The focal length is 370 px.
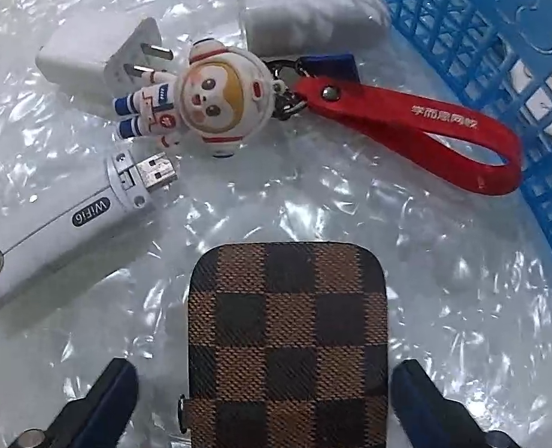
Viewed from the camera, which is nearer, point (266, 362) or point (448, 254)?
point (266, 362)

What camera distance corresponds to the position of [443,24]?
0.133 m

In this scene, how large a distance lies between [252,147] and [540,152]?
11.5 cm

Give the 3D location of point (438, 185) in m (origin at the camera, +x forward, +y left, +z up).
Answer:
(0.141, -0.067, 0.017)

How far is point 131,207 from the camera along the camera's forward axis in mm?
122

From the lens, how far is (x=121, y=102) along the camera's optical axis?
0.129m

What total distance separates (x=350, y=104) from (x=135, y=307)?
0.110 meters

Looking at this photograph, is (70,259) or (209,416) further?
(70,259)

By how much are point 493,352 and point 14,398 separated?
0.647 ft

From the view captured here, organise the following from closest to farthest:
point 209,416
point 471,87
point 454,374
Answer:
point 209,416, point 454,374, point 471,87

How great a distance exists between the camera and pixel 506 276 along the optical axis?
0.131 m

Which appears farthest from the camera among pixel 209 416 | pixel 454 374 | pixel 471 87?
pixel 471 87

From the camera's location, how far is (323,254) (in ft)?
0.365

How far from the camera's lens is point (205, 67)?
11.6 cm

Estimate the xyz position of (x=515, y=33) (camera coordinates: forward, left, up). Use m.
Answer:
(0.093, -0.080, 0.068)

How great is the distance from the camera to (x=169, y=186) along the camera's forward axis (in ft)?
0.451

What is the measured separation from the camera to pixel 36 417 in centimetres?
11.0

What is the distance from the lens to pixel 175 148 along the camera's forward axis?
0.141 metres

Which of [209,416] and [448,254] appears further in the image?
[448,254]

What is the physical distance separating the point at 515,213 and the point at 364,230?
0.074 m

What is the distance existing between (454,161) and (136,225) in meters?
0.123

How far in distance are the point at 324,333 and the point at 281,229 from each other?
0.044 m

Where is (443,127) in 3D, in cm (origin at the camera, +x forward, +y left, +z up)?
(11.9, -5.9, 3.6)
